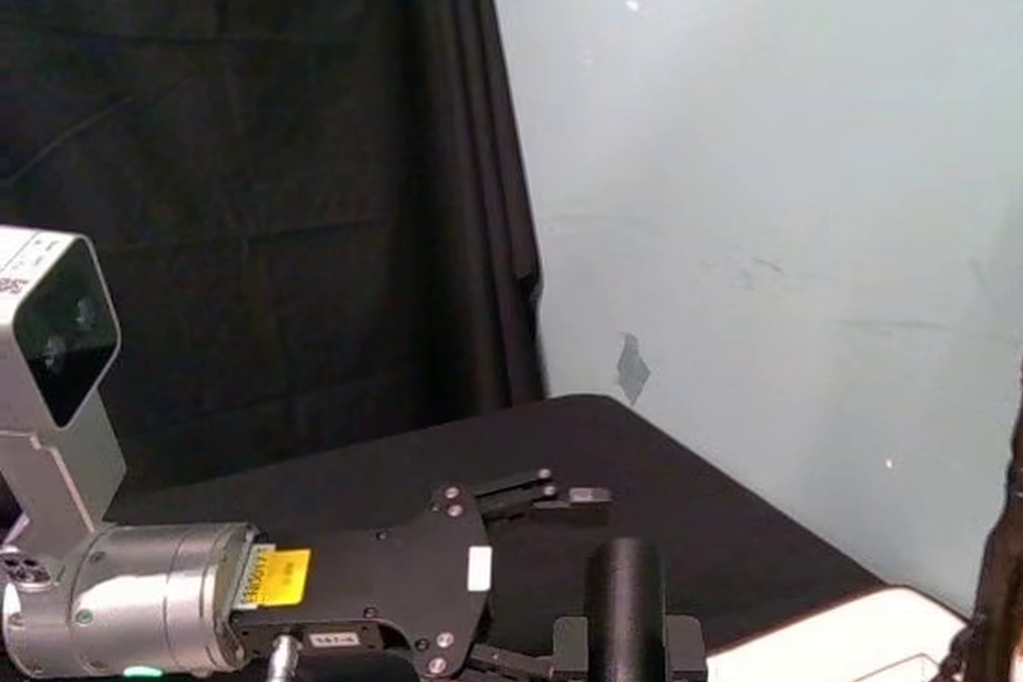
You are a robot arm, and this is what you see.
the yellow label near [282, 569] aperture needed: 2.2 cm
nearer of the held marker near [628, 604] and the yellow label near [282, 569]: The held marker
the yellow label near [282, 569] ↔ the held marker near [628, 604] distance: 18.4 cm
